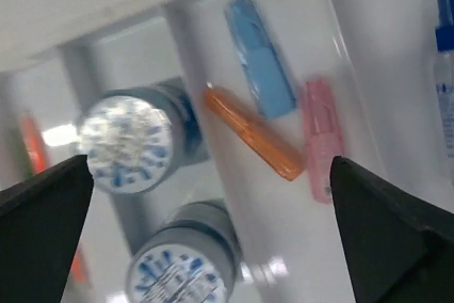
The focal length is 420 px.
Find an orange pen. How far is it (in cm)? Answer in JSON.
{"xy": [286, 160], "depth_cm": 29.1}
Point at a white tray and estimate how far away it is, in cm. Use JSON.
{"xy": [347, 2], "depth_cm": 28.2}
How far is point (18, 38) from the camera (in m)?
0.327
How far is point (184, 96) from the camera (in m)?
0.295
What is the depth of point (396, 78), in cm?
28.2
